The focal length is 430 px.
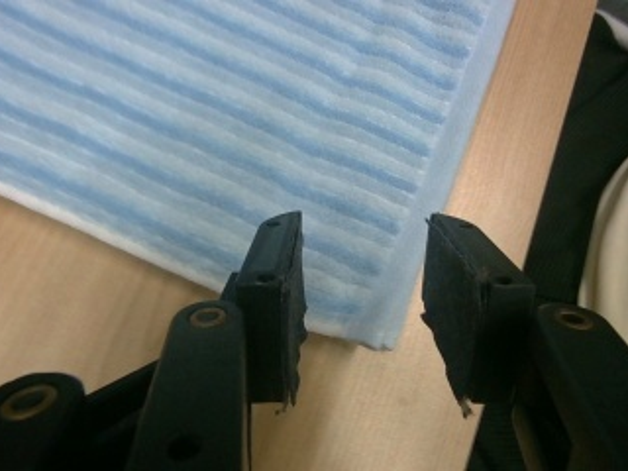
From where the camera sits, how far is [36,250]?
16.3 centimetres

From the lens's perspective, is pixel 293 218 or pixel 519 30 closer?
pixel 293 218

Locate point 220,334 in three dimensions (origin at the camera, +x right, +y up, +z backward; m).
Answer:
(-0.015, -0.016, -0.067)

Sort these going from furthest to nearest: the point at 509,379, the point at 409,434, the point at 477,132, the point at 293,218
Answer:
the point at 477,132 → the point at 409,434 → the point at 293,218 → the point at 509,379

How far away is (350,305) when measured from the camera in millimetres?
166

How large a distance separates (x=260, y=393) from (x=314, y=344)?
86 millimetres

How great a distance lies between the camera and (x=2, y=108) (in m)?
0.17

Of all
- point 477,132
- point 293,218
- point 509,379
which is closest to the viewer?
point 509,379

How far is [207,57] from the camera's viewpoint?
0.19 metres

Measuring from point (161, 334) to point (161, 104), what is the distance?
94 millimetres

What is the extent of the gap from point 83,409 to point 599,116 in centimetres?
24.8

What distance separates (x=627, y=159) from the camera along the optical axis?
8.16 inches

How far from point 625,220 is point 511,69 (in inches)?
3.50

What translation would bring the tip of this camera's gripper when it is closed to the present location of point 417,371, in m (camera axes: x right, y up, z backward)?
(0.027, -0.045, -0.050)

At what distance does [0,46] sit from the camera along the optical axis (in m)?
0.18

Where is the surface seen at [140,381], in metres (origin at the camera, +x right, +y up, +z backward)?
(-0.027, -0.022, -0.066)

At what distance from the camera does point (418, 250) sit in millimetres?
173

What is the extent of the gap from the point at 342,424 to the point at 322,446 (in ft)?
0.03

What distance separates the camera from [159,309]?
0.16 metres

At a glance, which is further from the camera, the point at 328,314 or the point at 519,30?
the point at 519,30

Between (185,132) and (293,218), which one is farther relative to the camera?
(185,132)

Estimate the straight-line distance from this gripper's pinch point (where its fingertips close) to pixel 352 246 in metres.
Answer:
0.06

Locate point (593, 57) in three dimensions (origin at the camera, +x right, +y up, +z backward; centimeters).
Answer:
(14.9, 9.4, -22.1)

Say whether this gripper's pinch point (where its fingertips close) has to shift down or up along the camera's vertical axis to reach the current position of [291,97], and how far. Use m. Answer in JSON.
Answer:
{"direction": "up", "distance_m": 0.068}

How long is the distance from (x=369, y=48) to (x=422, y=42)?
0.03 meters

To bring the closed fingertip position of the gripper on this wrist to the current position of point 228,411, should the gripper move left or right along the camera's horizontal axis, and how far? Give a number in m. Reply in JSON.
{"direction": "left", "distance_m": 0.023}

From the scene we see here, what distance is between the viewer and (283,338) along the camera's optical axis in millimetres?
76
